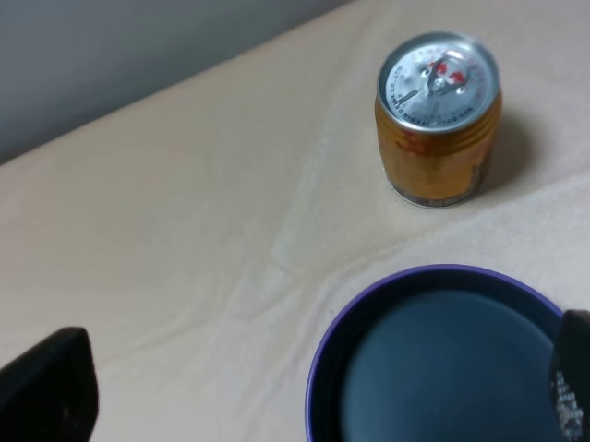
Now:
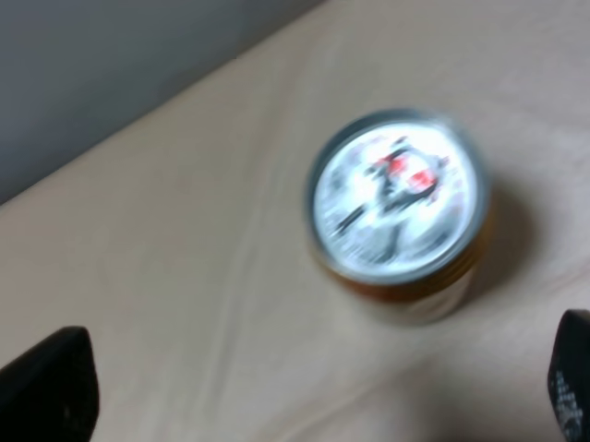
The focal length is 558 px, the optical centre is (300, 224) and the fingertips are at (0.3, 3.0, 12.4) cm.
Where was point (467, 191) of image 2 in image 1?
[486, 84]
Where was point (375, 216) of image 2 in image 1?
[424, 96]
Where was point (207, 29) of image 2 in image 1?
out of view
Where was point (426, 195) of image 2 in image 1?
[459, 86]
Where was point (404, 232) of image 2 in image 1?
[443, 107]
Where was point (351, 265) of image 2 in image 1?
[406, 123]
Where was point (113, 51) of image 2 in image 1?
out of view
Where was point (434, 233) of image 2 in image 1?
[462, 108]
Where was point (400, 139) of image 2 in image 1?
[443, 52]
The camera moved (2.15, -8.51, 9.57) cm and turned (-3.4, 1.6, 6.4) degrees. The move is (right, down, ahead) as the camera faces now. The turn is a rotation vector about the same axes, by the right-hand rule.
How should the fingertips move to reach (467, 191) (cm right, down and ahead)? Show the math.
In image 1: (486, 84)
Lens distortion: small
Without the rotation = (486, 84) rotated by (3.4, -1.6, -6.4) degrees = (453, 30)
Shift in y = 30 - 191 = -161 px
Pixels from centre = 30 - 224 = -194 px
Depth = (focal length × move down - pixels from centre × move ahead) / shift = (558 × (-8.51) - (-194) × 9.57) / (-161) = (-4748.58 - (-1856.58)) / (-161) = -2892 / (-161) = 18.0 cm
Right of the camera = (x - centre x) × depth / focal length = (467 - 300) × 18.0 / 558 = 5.4 cm
Down from the camera = (y - centre y) × depth / focal length = (191 - 224) × 18.0 / 558 = -1.1 cm
Offset = (right, down, depth) - fingertips = (5.4, -1.1, 18.0) - (0.3, 3.0, 12.4) = (5.1, -4.1, 5.6) cm
If I closed now, would that point be between the fingertips? no
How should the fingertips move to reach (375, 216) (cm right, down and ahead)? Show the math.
In image 1: (424, 96)
Lens distortion: small
Without the rotation = (424, 96) rotated by (3.4, -1.6, -6.4) degrees = (393, 49)
Shift in y = 49 - 216 = -167 px
Pixels from centre = 49 - 224 = -175 px
Depth = (focal length × move down - pixels from centre × move ahead) / shift = (558 × (-8.51) - (-175) × 9.57) / (-167) = (-4748.58 - (-1674.75)) / (-167) = -3073.83 / (-167) = 18.4 cm
Right of the camera = (x - centre x) × depth / focal length = (375 - 300) × 18.4 / 558 = 2.5 cm
Down from the camera = (y - centre y) × depth / focal length = (216 - 224) × 18.4 / 558 = -0.3 cm
Offset = (right, down, depth) - fingertips = (2.5, -0.3, 18.4) - (0.3, 3.0, 12.4) = (2.2, -3.3, 6.0) cm
If I closed now, would that point be between the fingertips? no
